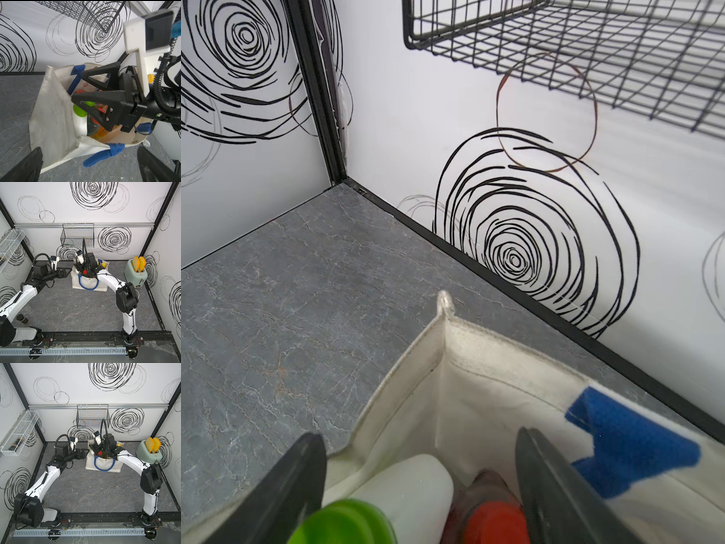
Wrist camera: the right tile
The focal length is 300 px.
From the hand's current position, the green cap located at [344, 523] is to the left.
